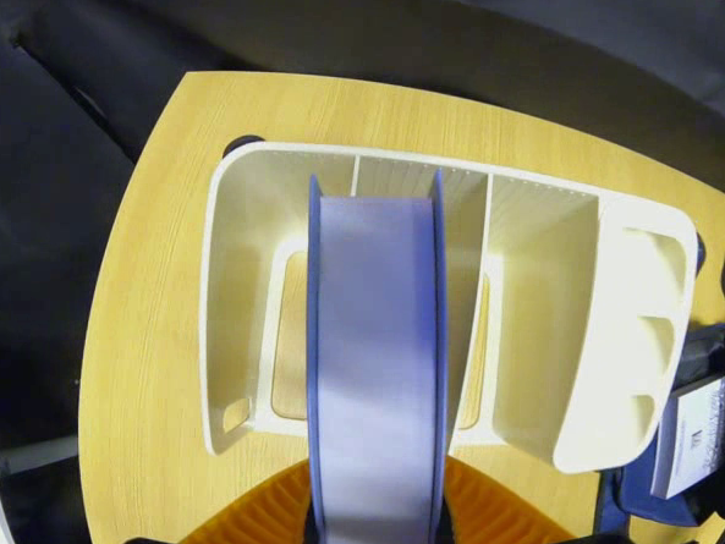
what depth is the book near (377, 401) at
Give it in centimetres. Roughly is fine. 10 centimetres
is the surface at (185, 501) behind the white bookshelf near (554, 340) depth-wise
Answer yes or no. yes
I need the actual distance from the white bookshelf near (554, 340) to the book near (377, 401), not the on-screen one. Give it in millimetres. 225 millimetres
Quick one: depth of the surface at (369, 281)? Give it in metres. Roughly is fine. 0.11 metres
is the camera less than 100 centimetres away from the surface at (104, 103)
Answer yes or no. yes
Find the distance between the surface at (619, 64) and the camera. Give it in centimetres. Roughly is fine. 29 centimetres
